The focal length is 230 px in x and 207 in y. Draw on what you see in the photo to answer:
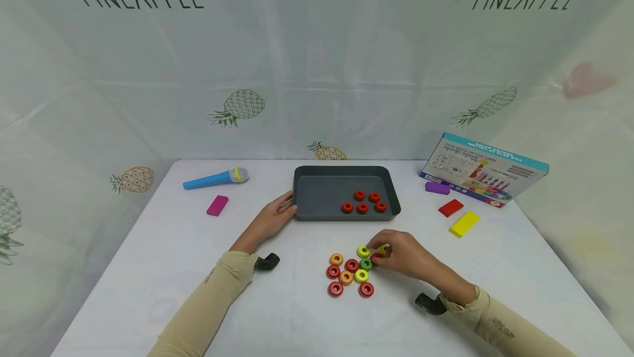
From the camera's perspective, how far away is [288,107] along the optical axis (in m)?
0.541

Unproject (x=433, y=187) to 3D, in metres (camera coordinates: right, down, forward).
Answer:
(0.332, 0.029, 0.638)

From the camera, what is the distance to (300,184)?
0.641 meters

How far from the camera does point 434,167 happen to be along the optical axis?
0.631m

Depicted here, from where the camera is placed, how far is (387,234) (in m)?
0.447

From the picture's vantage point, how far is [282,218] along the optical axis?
0.513 metres

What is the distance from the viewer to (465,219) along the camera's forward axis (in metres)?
0.573

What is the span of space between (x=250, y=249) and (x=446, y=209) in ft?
1.640

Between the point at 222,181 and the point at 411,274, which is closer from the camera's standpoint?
the point at 411,274

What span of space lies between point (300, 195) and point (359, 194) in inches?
6.34

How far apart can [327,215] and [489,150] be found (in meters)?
0.417

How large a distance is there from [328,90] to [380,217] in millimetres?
364

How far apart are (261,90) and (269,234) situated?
0.353 meters

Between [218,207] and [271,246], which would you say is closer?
[271,246]

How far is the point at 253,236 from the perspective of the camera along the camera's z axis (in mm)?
467

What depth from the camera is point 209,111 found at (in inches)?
21.38

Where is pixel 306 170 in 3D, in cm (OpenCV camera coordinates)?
(-2.8, -2.7, 65.1)

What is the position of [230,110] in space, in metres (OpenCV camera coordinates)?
(-0.209, -0.183, 0.546)

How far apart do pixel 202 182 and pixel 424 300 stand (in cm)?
60.3

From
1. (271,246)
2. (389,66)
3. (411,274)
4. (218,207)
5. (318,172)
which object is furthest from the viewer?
(318,172)

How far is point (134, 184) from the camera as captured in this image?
0.635 metres

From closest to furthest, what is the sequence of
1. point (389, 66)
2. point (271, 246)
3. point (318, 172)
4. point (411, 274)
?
point (411, 274)
point (389, 66)
point (271, 246)
point (318, 172)

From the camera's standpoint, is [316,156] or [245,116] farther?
[316,156]
